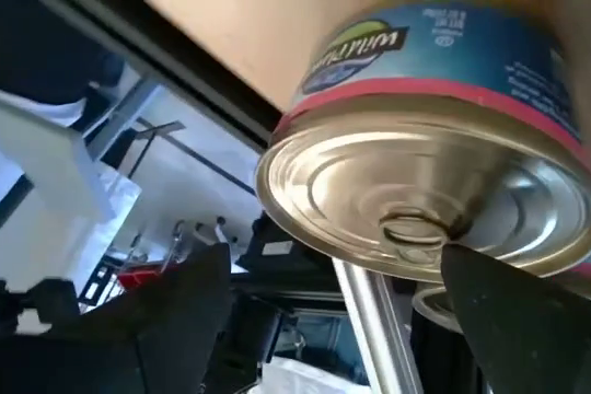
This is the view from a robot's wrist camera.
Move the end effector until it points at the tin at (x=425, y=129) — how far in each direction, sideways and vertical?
Right 1.1 cm; up 4.4 cm.
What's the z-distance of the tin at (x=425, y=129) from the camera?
6.5 cm.
